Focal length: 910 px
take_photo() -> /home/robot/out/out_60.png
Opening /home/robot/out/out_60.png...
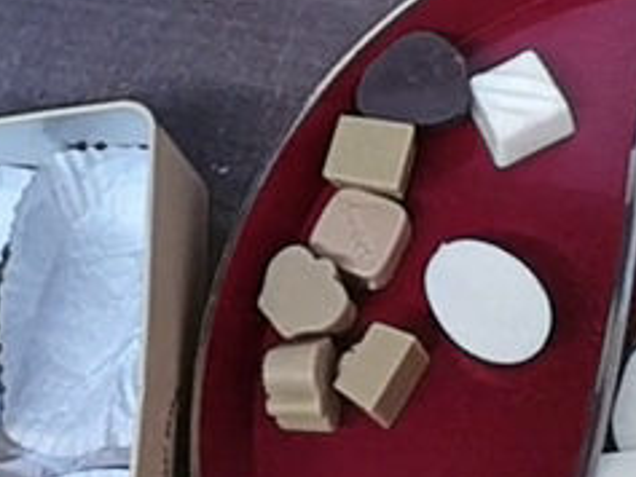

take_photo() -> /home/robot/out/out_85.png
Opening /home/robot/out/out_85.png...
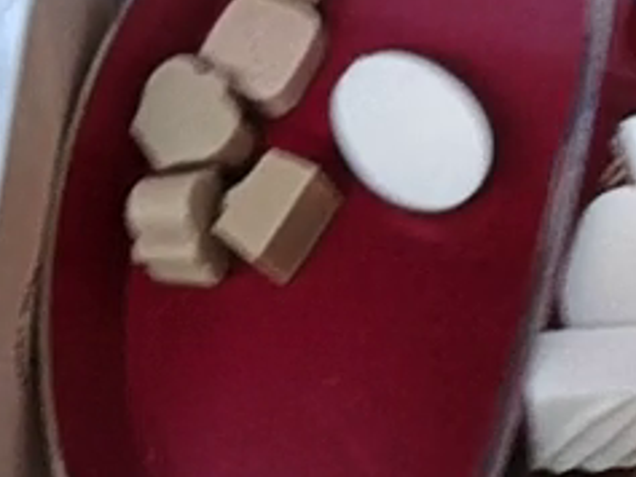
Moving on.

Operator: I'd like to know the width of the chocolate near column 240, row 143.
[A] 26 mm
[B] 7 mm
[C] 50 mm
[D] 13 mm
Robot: A
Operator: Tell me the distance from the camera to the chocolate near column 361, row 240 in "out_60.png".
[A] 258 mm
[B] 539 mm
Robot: A
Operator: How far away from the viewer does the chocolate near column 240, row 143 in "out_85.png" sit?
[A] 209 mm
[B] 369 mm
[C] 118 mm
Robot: A
